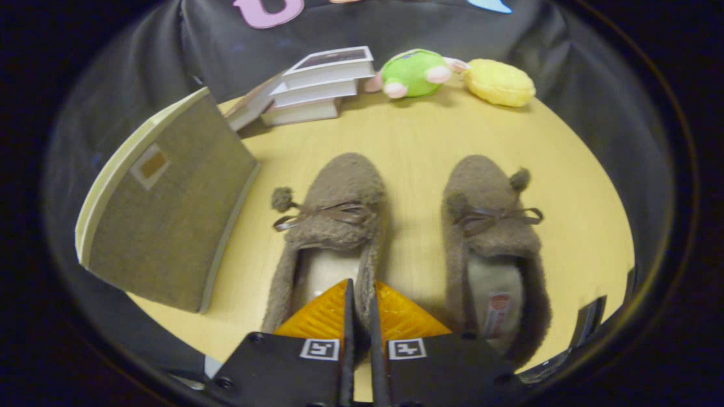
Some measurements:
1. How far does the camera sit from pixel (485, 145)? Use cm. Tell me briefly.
The camera sees pixel (485, 145) at a depth of 26.9cm.
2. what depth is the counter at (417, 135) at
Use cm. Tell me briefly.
Relative to the camera, the counter at (417, 135) sits at a depth of 29.7cm.
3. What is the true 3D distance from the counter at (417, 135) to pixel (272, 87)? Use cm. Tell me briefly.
The counter at (417, 135) and pixel (272, 87) are 36.4cm apart.
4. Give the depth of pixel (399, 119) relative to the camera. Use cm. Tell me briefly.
In this image, the depth of pixel (399, 119) is roughly 32.4cm.
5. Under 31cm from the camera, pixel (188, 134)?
Yes.
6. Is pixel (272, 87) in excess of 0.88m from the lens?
No.
